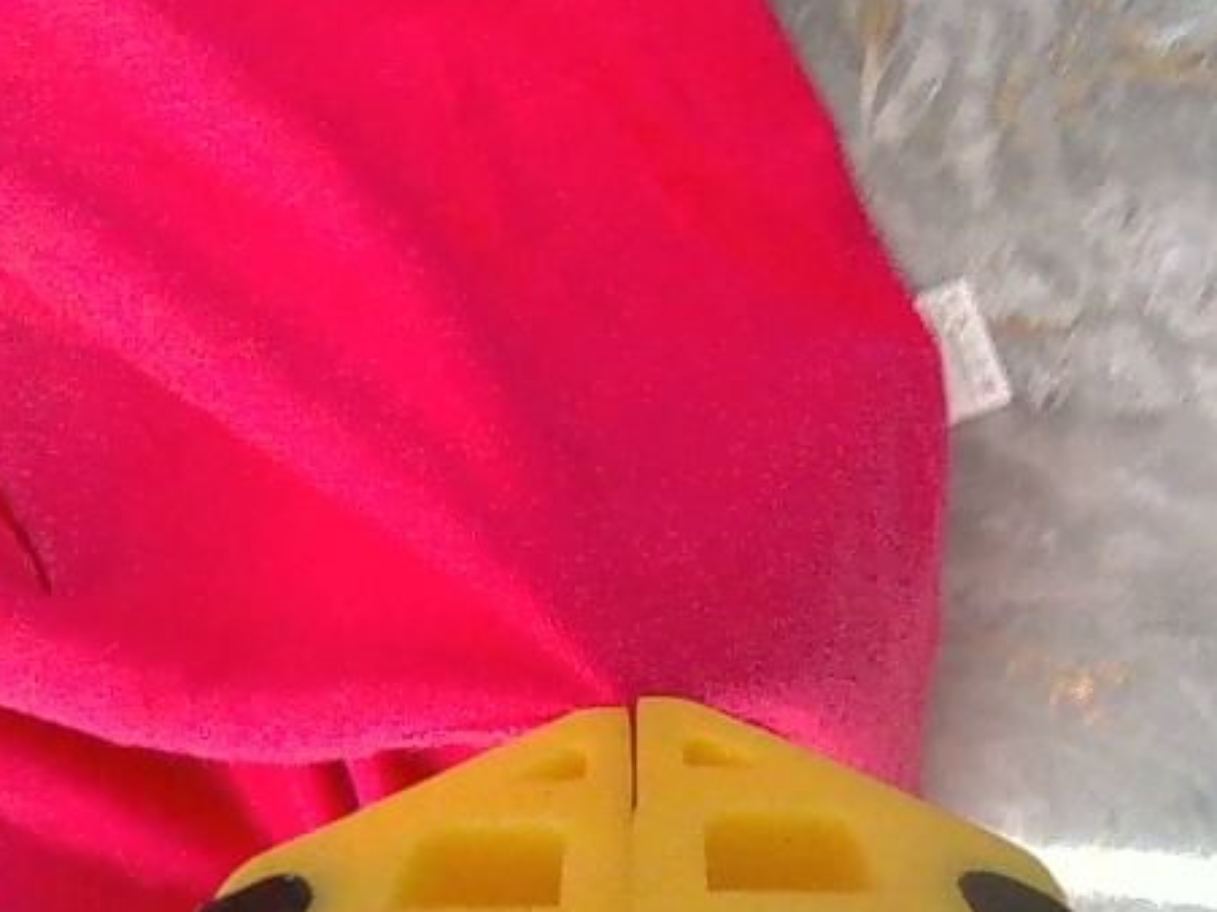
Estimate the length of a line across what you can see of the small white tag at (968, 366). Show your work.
Physical size ≈ 3.0 cm
Edges: (942, 287), (984, 413)
Size in the image = √((984 − 942)² + (413 − 287)²) = 133 px
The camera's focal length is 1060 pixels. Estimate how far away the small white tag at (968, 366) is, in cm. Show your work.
Distance from the camera = focal length × physical size ÷ size in the image = 1060 × 3.0 ÷ 133 = 23.9 cm
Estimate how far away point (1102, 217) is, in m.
0.224
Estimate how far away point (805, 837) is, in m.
0.072
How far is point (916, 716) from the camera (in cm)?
24.2
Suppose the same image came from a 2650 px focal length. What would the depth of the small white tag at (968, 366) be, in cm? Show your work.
Distance from the camera = focal length × physical size ÷ size in the image = 2650 × 3.0 ÷ 133 = 59.8 cm
